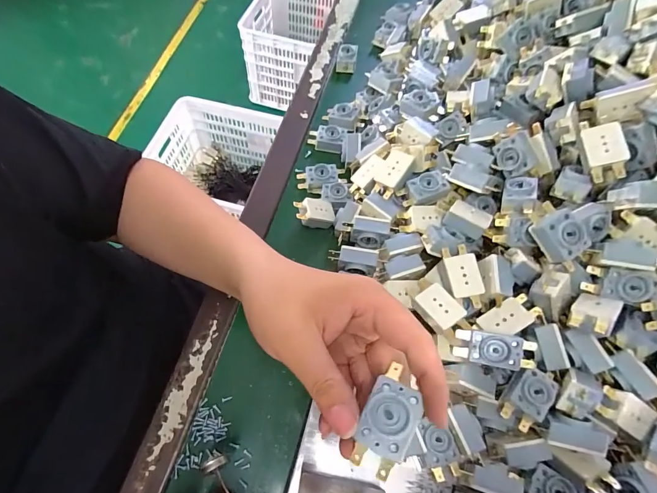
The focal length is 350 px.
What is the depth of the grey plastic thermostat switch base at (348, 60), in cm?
50.7
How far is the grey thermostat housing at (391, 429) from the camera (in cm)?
17.9
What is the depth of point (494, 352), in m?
0.278
